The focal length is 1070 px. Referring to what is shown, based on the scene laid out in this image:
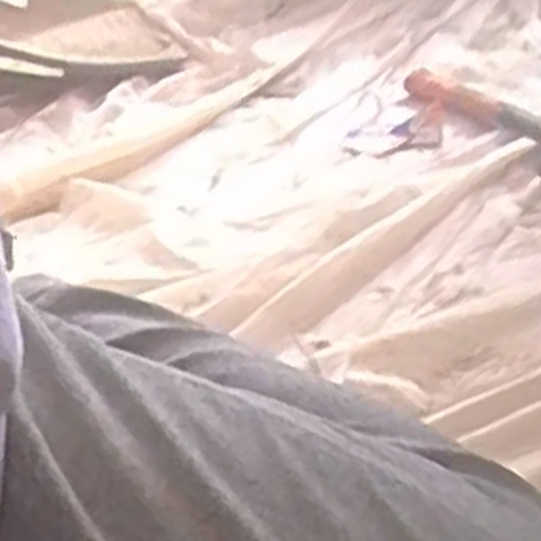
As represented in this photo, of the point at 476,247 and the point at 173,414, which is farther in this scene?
the point at 476,247

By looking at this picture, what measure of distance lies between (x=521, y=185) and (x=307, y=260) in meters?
0.22

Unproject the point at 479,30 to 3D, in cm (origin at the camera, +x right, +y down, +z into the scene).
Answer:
(25.5, -28.9, 132.4)

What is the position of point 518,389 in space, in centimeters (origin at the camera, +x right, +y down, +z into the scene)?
(16.6, 7.9, 70.6)

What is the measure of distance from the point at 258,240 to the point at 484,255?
0.608ft

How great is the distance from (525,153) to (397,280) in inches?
8.67

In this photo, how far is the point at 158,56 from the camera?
137.7cm

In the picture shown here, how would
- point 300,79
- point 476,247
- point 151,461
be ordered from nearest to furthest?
point 151,461, point 476,247, point 300,79

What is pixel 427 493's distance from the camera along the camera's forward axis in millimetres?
283

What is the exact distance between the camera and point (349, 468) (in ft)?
0.92

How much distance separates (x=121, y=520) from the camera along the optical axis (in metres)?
0.26

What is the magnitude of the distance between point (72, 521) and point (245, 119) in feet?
2.95

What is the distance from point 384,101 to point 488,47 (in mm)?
198

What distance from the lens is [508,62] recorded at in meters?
1.21

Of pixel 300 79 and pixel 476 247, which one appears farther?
pixel 300 79

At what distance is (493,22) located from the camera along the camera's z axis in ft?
4.33

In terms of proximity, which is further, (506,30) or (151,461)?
(506,30)

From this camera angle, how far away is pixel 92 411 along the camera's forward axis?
0.29 m

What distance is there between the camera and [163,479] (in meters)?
0.27

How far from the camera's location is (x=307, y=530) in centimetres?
26.1

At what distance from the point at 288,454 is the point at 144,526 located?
0.04 metres

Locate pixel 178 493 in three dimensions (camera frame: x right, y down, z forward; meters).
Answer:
(-0.023, 0.056, 0.267)

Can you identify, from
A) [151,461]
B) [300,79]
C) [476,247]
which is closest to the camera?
[151,461]
